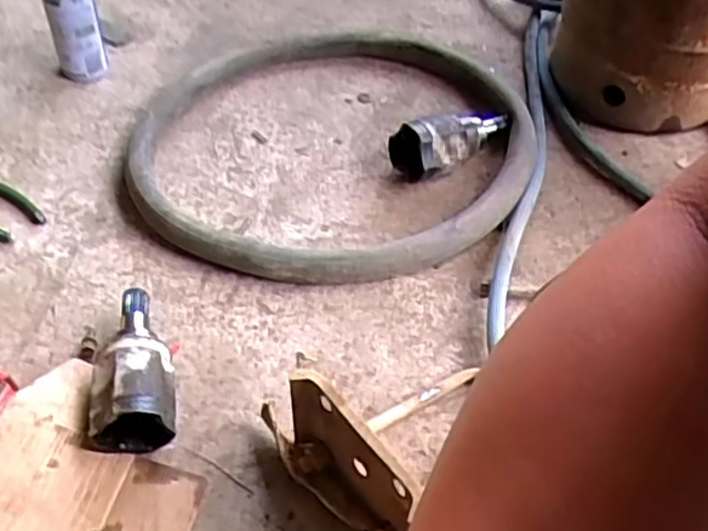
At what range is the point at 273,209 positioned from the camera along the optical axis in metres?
0.857

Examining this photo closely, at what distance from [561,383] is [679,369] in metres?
0.035

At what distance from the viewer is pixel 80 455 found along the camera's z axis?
64.2 cm

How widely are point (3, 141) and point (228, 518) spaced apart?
58.1cm

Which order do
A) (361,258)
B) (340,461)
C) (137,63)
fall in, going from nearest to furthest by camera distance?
(340,461) → (361,258) → (137,63)

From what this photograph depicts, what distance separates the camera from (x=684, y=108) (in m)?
0.895

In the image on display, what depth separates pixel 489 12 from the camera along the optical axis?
1100mm

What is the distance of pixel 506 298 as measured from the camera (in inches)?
30.39

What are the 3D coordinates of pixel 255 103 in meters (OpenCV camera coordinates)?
(-0.132, -0.216, 0.978)

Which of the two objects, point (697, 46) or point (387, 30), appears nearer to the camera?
point (697, 46)

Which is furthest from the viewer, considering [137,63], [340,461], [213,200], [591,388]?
[137,63]

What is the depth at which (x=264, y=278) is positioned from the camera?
30.78 inches

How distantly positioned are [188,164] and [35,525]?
1.517 feet

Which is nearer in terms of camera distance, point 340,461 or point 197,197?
point 340,461

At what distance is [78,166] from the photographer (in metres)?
0.901

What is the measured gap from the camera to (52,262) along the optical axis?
802 millimetres

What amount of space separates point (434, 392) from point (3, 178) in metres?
0.576

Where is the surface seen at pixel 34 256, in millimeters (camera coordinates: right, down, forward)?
(-352, -10, 809)

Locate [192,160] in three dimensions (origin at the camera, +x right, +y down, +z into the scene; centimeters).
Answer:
(-20.2, -13.1, 91.5)

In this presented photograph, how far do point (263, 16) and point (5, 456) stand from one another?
74.7cm

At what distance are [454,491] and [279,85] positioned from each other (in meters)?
0.843

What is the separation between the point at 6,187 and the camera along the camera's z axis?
0.865 metres

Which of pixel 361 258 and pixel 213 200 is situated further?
pixel 213 200
